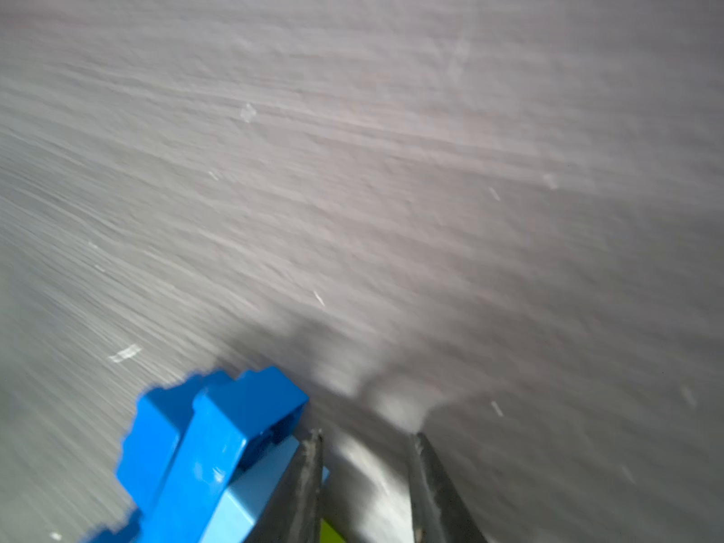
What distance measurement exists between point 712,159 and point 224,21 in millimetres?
173

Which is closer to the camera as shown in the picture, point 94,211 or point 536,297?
point 536,297

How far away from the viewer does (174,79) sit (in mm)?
144

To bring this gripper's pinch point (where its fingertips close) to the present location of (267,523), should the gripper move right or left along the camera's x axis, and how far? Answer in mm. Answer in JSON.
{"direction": "left", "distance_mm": 26}

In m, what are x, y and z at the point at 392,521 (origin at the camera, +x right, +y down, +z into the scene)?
(0.010, 0.076, 0.099)

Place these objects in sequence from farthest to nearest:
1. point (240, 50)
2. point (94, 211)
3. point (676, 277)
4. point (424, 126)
1. point (94, 211)
2. point (240, 50)
3. point (424, 126)
4. point (676, 277)

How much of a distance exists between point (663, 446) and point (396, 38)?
0.133 m

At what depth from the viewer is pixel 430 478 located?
7.4cm

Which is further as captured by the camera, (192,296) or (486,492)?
(192,296)

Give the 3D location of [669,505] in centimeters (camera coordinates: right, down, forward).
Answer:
(7.6, 5.4, 7.0)

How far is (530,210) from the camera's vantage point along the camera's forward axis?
0.277 feet

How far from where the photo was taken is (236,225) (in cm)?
12.8

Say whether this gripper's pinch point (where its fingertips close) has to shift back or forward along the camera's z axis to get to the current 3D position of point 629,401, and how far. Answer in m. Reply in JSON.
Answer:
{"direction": "back", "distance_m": 0.021}

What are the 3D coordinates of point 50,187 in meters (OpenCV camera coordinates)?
(-0.175, -0.044, 0.183)

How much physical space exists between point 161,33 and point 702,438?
239 millimetres

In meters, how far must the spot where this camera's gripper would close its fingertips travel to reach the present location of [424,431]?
0.014

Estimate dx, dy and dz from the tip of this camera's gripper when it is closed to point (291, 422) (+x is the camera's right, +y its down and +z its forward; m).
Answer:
(-0.031, -0.001, 0.015)

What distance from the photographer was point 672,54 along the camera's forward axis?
2.84 inches

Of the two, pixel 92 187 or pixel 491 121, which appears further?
pixel 92 187

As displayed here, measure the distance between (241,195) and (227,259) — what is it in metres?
0.025

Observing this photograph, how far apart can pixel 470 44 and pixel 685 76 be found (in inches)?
2.17

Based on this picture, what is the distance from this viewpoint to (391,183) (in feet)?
0.333

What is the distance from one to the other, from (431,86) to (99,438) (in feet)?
0.700

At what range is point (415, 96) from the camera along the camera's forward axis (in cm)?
9.9

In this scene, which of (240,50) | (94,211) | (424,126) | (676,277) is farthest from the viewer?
(94,211)

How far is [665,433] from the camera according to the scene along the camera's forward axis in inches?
2.79

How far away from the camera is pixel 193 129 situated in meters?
0.139
